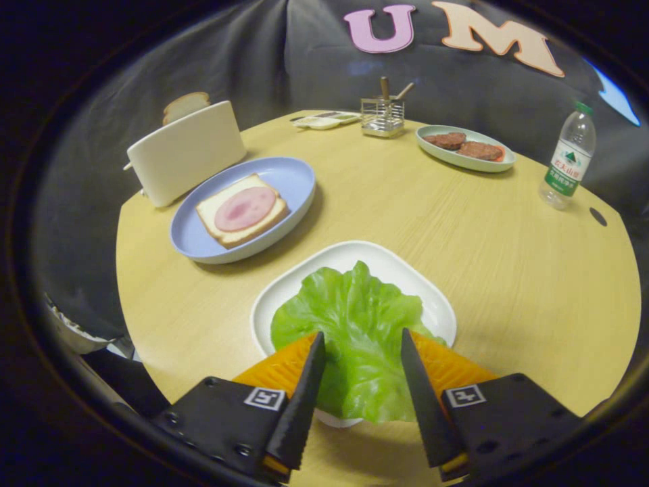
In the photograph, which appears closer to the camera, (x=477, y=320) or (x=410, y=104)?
(x=477, y=320)

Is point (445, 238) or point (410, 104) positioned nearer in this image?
point (445, 238)

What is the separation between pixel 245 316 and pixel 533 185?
492 mm

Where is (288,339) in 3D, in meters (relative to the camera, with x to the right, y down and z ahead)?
(-0.030, 0.082, 0.152)

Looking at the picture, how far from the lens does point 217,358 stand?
6.66 inches

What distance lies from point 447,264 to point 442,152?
235 millimetres

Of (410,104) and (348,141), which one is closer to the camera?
(348,141)

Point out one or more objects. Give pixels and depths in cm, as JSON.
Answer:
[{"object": "blue plate", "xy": [286, 178], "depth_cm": 32.2}, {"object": "round table", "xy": [524, 271], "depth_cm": 16.0}, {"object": "bread", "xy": [219, 228], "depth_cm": 23.1}, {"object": "white tray", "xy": [432, 297], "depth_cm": 16.6}, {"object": "leafy greens", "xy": [355, 325], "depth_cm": 14.4}]

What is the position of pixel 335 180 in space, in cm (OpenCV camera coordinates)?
(1.4, -11.1, 32.8)

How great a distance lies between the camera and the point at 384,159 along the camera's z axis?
0.351m

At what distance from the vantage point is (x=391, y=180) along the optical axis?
30.5 cm

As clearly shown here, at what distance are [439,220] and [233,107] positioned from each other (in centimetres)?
95.1

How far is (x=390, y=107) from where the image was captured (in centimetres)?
35.3

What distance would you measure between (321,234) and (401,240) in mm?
89

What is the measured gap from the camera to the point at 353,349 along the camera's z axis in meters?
0.133

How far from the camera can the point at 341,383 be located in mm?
118

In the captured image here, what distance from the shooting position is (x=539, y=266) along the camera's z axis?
0.514 ft

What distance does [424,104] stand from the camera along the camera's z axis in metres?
0.511
